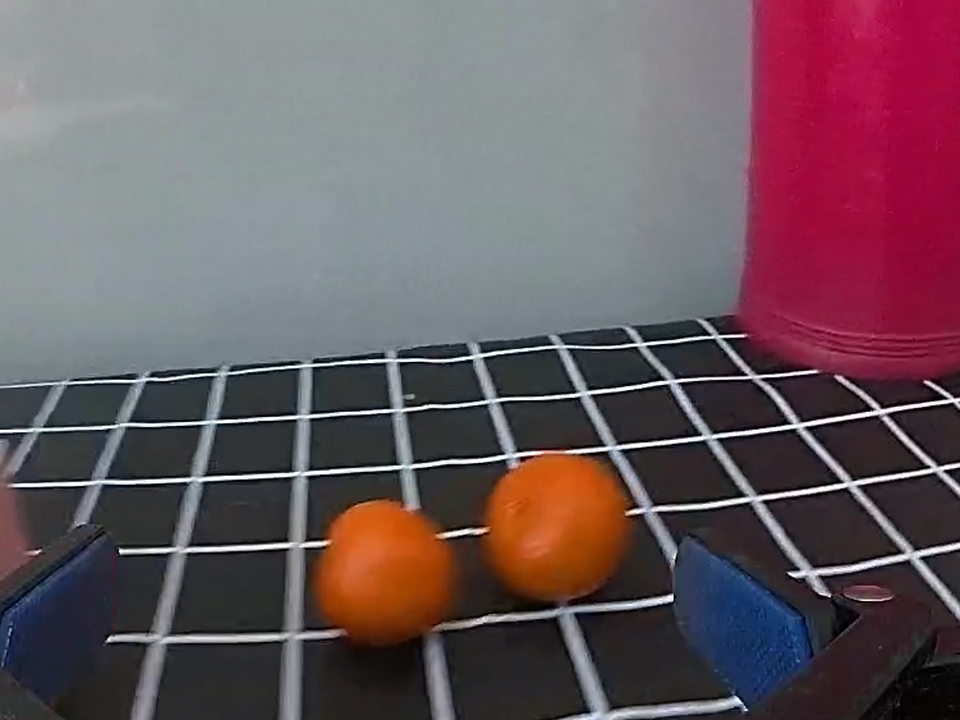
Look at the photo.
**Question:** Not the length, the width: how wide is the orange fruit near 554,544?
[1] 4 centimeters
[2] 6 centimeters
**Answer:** 1

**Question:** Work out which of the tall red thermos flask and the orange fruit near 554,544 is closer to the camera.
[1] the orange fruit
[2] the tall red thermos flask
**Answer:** 1

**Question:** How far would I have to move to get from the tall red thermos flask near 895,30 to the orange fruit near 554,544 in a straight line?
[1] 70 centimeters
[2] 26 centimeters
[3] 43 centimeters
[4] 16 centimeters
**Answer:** 2

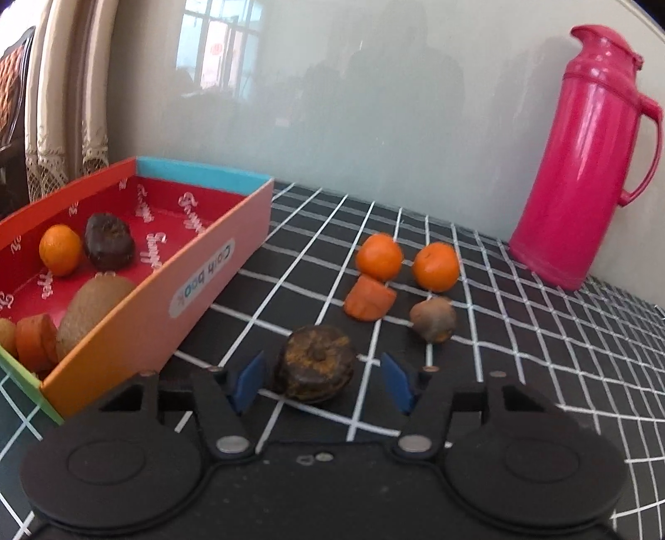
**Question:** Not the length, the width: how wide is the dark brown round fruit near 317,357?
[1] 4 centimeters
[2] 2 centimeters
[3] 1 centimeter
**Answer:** 1

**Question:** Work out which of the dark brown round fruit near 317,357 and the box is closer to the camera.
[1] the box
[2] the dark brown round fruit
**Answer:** 2

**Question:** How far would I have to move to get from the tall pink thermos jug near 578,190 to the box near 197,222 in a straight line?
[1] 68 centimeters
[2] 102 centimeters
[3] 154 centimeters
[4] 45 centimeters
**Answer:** 4

